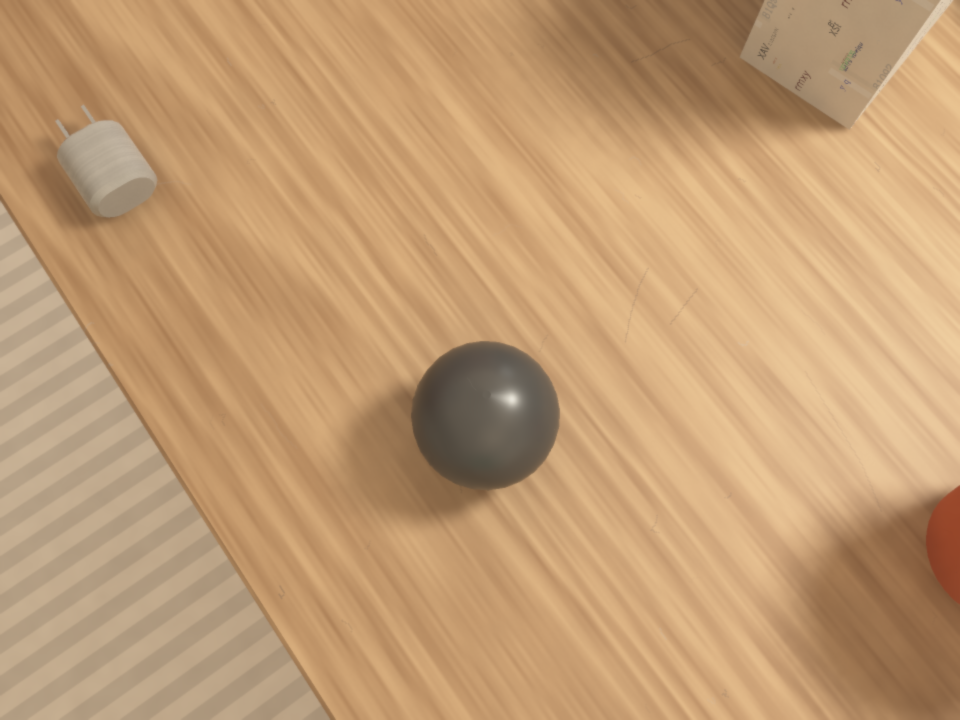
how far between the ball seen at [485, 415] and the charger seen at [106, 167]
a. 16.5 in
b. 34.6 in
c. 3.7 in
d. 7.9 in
d. 7.9 in
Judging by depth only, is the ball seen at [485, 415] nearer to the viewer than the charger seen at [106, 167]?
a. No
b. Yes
b. Yes
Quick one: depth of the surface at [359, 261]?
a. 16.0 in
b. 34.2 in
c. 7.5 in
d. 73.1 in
a. 16.0 in
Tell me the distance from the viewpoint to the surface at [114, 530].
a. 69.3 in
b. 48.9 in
b. 48.9 in
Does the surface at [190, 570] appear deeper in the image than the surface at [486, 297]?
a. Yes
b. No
a. Yes
